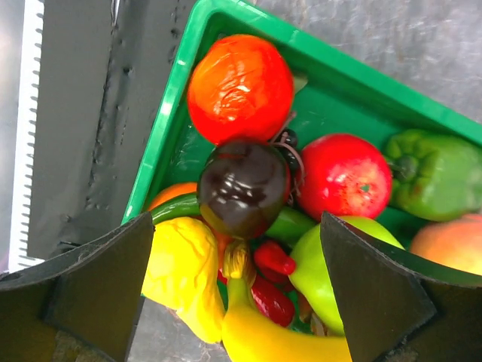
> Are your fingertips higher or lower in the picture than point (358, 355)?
higher
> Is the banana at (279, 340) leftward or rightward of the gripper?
right
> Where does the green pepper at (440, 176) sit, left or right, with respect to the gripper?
right
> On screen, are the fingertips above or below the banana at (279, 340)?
above
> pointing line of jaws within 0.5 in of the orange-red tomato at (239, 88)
no
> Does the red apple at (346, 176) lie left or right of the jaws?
right
